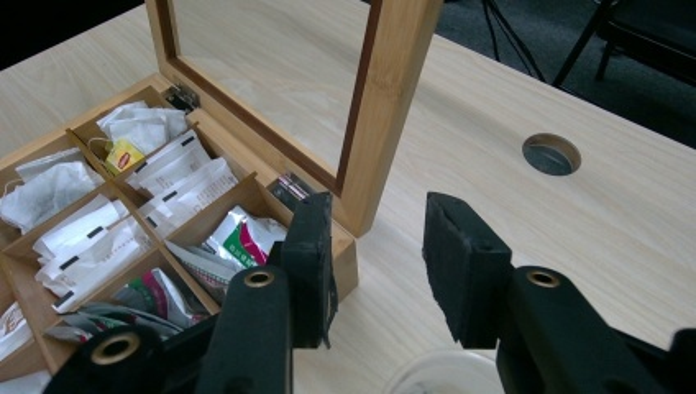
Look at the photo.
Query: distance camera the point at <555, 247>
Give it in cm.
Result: 27.2 cm
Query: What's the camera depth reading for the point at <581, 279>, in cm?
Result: 25.6 cm
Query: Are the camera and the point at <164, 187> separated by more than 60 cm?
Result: No
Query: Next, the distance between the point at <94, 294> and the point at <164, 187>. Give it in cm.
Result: 8.7 cm
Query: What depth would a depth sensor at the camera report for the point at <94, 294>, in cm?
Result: 19.0 cm
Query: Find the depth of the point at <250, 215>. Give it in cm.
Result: 23.1 cm
